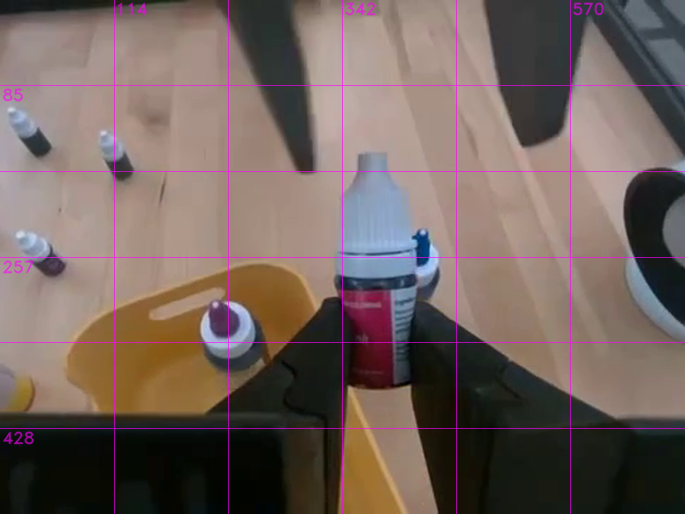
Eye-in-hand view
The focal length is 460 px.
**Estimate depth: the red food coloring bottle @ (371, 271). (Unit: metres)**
0.096

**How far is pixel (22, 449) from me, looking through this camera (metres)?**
0.034

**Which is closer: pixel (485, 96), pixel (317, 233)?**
pixel (317, 233)

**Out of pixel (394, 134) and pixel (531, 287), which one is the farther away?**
pixel (394, 134)

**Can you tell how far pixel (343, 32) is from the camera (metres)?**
0.526

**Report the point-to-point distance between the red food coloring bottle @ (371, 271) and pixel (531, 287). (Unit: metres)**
0.307

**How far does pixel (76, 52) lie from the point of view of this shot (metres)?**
0.500

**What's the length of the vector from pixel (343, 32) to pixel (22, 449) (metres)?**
0.562

